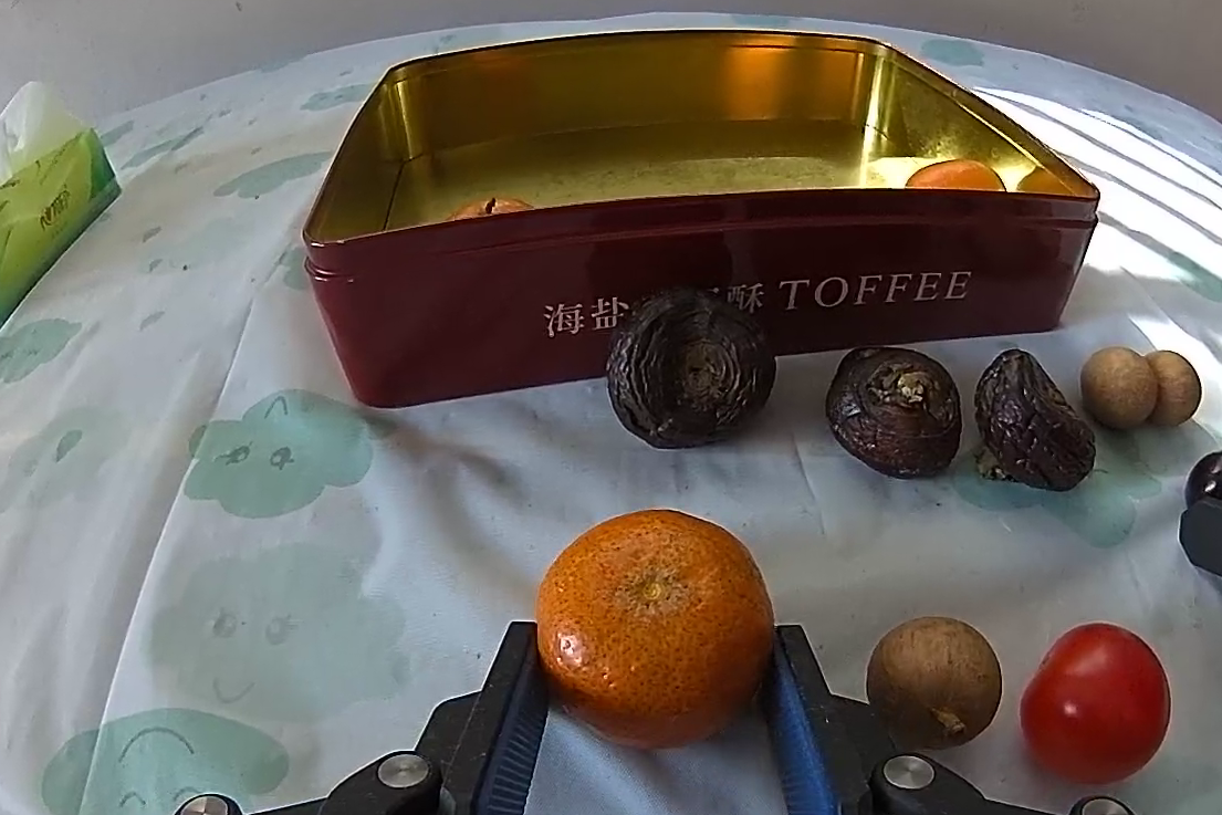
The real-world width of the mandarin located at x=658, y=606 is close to 0.04 metres.
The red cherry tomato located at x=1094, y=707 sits 0.09 metres from the camera.
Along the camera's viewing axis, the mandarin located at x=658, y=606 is 0.10 metres out.
